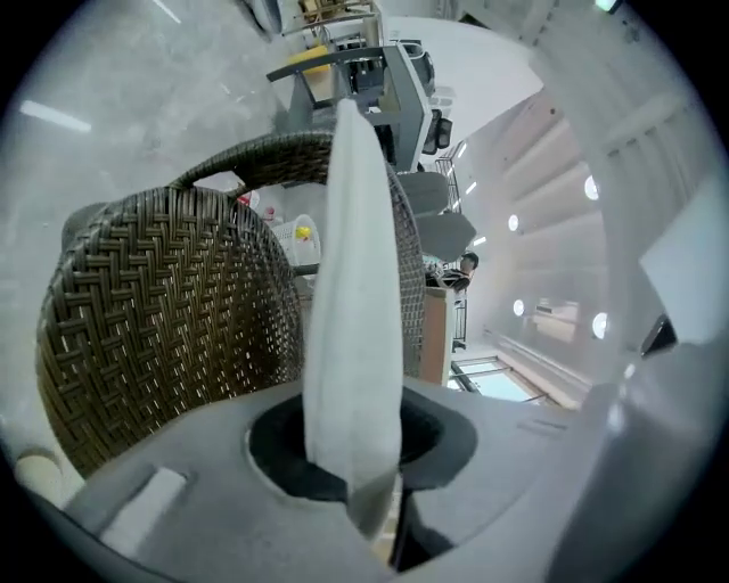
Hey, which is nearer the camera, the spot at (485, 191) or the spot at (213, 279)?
The spot at (213, 279).
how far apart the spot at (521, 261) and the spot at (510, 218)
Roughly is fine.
1.6m.
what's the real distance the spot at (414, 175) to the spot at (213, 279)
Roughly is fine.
1.6m.
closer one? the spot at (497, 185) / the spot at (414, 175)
The spot at (414, 175).
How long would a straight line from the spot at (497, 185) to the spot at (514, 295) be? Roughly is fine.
4.2m.
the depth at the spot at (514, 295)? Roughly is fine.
4.9m.
